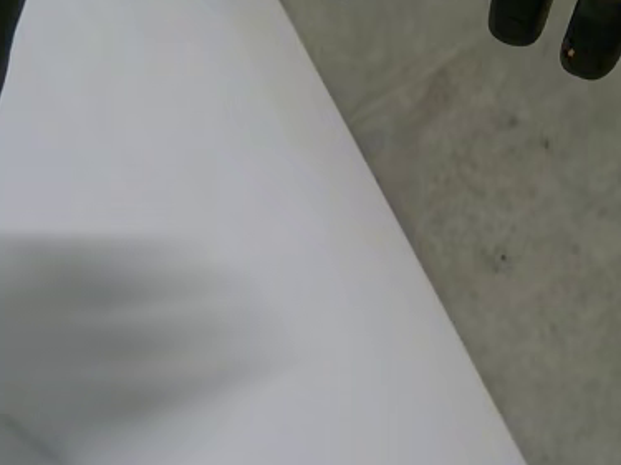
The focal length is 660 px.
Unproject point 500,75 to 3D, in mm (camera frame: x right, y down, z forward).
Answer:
(191, -157, 647)

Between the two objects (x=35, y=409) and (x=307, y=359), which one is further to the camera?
(x=307, y=359)

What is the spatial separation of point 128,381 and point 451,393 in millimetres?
359

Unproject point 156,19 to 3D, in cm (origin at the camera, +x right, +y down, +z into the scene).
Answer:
(-10.7, -14.9, 45.2)

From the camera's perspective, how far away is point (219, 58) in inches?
20.07

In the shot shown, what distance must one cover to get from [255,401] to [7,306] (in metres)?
0.13

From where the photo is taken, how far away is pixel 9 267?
240 mm

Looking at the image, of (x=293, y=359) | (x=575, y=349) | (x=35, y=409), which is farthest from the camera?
(x=575, y=349)

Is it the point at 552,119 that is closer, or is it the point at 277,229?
the point at 277,229

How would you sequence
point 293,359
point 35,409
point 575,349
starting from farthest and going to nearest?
point 575,349
point 293,359
point 35,409

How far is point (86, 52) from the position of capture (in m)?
0.35

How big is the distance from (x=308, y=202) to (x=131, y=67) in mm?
175

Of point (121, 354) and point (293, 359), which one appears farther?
point (293, 359)

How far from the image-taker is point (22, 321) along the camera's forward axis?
0.763 ft

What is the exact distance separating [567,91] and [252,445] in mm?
479

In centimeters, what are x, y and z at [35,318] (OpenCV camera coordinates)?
(-10.0, 3.1, 23.8)

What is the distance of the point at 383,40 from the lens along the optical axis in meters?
0.71

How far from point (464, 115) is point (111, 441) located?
52.2cm

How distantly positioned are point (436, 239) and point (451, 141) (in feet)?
0.33

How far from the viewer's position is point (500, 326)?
64.4 centimetres

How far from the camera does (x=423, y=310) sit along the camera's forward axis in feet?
1.99

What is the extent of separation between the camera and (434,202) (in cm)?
67.8

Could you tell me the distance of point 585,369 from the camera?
0.61 metres
